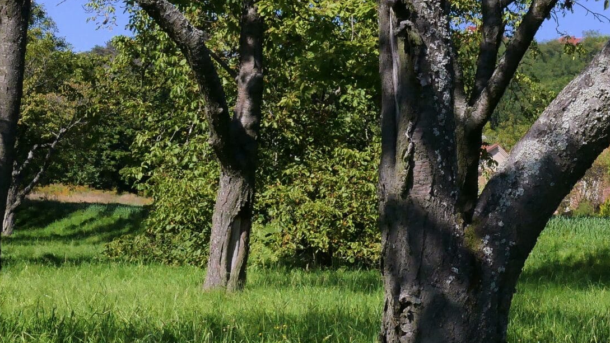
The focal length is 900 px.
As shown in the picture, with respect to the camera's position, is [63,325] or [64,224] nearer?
[63,325]

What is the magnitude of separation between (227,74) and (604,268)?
8.46m

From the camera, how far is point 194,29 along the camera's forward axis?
846 centimetres

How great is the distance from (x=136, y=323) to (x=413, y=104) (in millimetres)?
4632

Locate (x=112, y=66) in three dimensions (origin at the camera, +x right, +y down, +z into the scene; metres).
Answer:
(-4.67, -2.62, 23.09)

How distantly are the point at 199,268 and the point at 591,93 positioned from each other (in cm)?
1257

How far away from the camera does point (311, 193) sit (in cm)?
1789

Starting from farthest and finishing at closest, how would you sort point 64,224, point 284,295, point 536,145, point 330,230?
point 64,224, point 330,230, point 284,295, point 536,145

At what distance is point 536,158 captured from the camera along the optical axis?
300 cm

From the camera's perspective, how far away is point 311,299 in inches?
388

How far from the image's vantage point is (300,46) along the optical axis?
47.2ft

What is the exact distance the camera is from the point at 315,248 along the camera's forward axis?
18370 millimetres

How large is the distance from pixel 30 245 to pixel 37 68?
7817mm

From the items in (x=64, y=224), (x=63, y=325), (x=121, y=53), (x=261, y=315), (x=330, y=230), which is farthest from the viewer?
(x=64, y=224)

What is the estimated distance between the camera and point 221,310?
857 cm

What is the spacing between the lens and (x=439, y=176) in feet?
10.1

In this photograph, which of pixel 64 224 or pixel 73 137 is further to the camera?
pixel 64 224

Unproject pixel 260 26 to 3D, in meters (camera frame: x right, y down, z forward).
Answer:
(-0.53, -1.77, 11.05)

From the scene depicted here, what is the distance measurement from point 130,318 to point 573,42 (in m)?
7.35

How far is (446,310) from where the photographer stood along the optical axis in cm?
304

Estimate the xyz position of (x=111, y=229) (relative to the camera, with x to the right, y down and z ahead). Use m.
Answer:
(-7.28, 2.15, 36.34)

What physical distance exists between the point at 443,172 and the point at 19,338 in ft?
14.3

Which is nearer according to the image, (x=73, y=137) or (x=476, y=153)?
(x=476, y=153)
